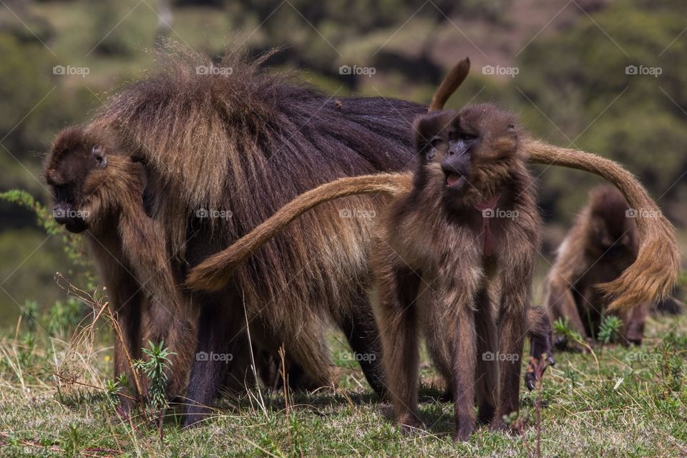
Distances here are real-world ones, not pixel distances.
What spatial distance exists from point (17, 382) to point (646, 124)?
176 feet

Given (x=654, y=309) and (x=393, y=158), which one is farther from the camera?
(x=654, y=309)

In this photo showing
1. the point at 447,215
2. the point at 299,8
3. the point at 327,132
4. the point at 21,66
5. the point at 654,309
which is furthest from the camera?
the point at 299,8

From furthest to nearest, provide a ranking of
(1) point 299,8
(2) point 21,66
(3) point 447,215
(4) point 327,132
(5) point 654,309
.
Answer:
(1) point 299,8, (2) point 21,66, (5) point 654,309, (4) point 327,132, (3) point 447,215

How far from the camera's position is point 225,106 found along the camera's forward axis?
10.0 meters

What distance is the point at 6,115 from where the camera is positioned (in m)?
54.2

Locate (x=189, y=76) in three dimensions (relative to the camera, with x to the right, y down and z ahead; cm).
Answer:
(-85, -84, 1024)

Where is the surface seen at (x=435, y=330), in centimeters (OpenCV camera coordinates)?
(49, 54, 1002)

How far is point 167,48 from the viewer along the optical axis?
10789 mm

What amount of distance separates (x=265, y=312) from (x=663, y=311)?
7024 millimetres

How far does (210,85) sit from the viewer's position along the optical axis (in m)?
10.1

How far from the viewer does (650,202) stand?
8.88 metres

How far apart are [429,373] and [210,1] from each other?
67.0m

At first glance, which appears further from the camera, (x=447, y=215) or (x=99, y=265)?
(x=99, y=265)

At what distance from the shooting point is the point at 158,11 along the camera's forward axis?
2800 inches

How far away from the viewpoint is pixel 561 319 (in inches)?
564

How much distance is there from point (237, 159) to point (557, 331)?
3.72 meters

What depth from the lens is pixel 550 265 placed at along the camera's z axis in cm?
1675

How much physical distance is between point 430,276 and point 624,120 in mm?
58332

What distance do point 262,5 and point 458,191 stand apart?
228ft

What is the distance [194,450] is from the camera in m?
8.38

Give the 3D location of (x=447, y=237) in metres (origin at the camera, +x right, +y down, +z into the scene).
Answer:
(0.46, 0.04, 8.27)
